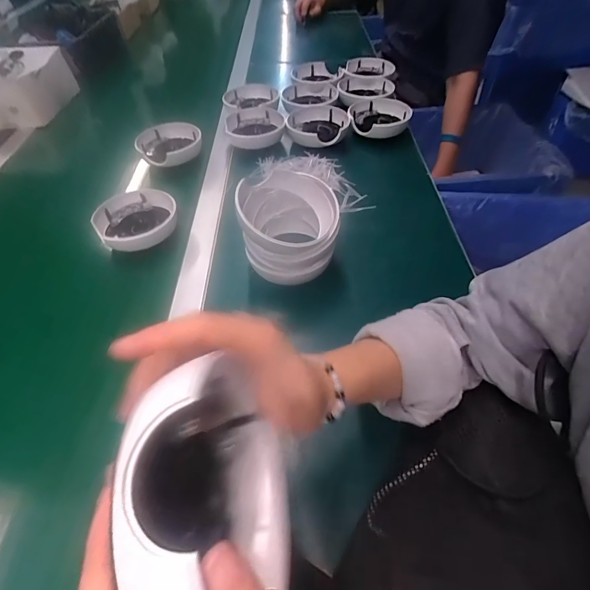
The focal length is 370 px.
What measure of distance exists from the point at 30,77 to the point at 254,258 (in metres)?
0.698

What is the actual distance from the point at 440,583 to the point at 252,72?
1.198 meters

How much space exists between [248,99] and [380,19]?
1211mm

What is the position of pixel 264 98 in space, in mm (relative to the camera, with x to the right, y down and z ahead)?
(-65, -421, 797)

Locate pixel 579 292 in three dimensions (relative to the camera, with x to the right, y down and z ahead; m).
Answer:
(0.191, -0.002, 0.250)

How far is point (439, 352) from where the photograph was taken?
11.54 inches

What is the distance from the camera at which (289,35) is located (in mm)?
1347

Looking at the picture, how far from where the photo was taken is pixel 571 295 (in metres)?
0.253

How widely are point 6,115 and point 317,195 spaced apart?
760 millimetres

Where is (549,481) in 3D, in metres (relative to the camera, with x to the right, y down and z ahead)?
(0.188, 0.138, 0.274)

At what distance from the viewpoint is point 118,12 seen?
110.5cm

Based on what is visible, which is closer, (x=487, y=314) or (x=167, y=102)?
(x=487, y=314)

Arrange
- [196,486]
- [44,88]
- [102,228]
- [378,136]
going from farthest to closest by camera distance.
[44,88] → [378,136] → [102,228] → [196,486]

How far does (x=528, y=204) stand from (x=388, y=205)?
419mm

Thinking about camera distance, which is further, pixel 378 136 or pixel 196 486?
pixel 378 136

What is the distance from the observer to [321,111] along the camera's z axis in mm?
725

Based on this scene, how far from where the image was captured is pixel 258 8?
4.473ft

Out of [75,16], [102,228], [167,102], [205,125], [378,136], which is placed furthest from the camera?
[205,125]

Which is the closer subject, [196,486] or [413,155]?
[196,486]

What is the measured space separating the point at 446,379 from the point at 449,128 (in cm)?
95.3

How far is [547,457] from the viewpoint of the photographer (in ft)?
0.937

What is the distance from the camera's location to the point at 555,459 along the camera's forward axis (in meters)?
0.284

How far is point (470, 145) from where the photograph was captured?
1.051 meters
